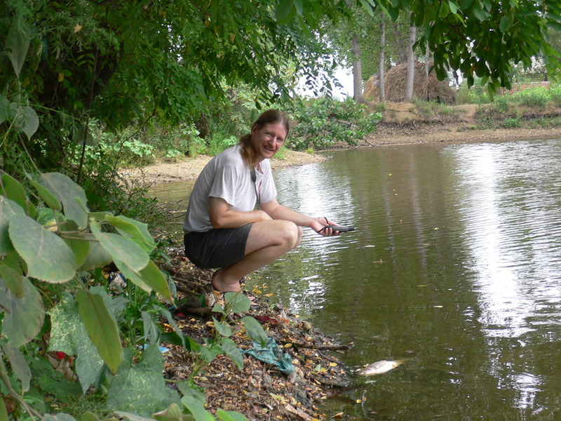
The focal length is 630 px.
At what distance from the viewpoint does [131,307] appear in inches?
110

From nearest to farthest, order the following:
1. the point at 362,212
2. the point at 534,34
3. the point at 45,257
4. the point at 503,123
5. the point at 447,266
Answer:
the point at 45,257 < the point at 534,34 < the point at 447,266 < the point at 362,212 < the point at 503,123

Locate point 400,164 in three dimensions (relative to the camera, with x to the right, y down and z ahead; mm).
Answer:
(3235, -1243, 16969)

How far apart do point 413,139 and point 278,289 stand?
80.0ft

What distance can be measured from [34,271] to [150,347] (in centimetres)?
144

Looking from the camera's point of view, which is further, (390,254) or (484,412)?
(390,254)

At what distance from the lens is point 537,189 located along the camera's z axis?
10102 mm

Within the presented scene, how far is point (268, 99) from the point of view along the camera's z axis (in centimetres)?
609

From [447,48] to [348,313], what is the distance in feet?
6.67

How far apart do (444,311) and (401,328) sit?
462 mm

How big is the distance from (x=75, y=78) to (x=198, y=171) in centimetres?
1278

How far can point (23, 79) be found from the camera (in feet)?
11.9

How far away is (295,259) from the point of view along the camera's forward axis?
256 inches

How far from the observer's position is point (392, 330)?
412 cm

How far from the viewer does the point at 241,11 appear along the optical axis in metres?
4.68

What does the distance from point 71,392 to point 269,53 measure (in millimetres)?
4393

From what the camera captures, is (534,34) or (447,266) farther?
(447,266)

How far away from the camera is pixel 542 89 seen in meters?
35.0

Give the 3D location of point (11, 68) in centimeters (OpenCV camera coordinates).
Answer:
(-126, -67, 294)

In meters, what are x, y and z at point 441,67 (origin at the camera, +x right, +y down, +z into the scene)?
(1.06, -0.95, 4.14)

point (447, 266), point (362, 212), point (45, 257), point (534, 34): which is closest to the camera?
point (45, 257)

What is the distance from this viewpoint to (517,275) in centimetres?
517

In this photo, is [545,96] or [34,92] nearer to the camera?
[34,92]
